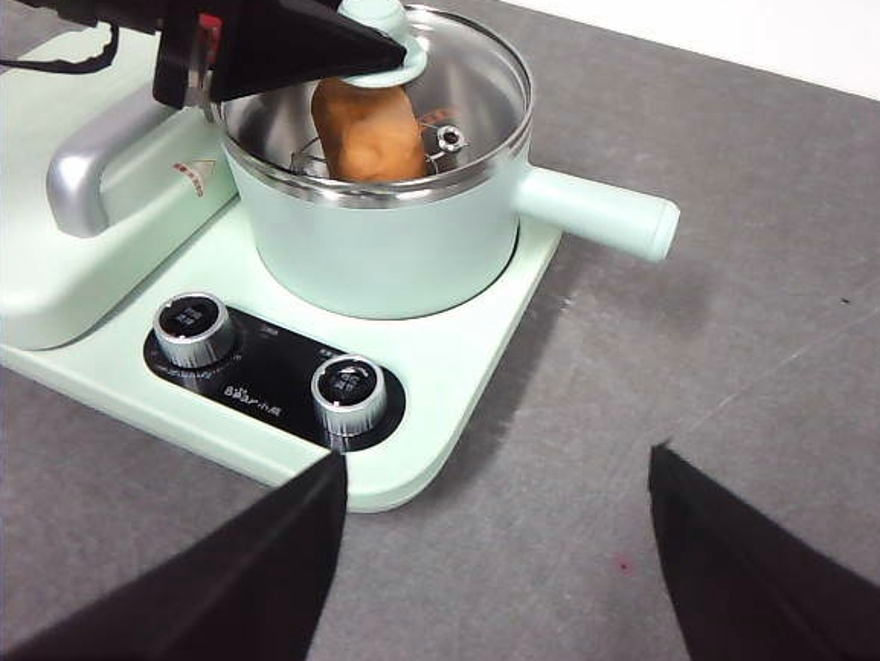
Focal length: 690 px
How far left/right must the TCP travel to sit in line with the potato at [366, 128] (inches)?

2.6in left

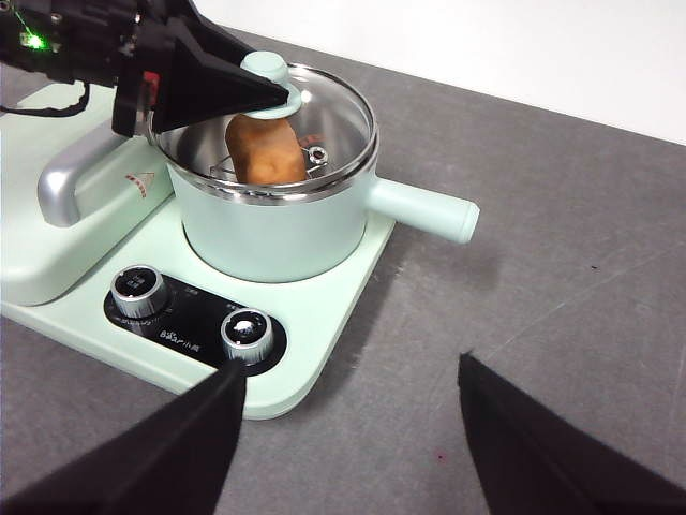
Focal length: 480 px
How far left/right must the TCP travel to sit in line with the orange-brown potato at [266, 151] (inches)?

2.4in left

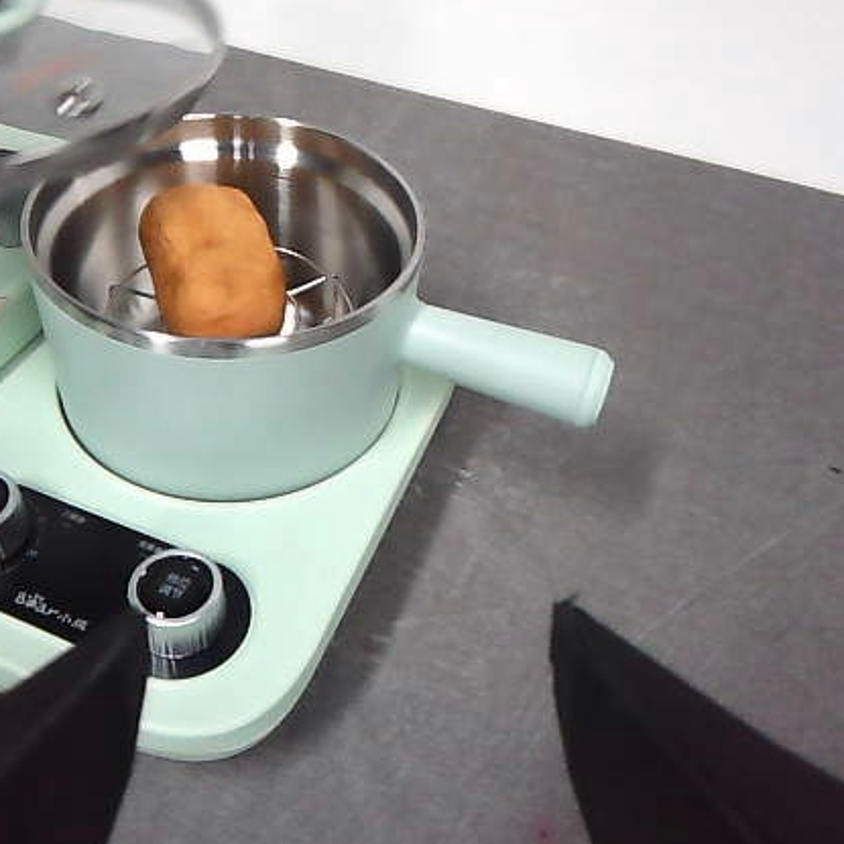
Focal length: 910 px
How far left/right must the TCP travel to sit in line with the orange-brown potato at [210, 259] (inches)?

2.1in left

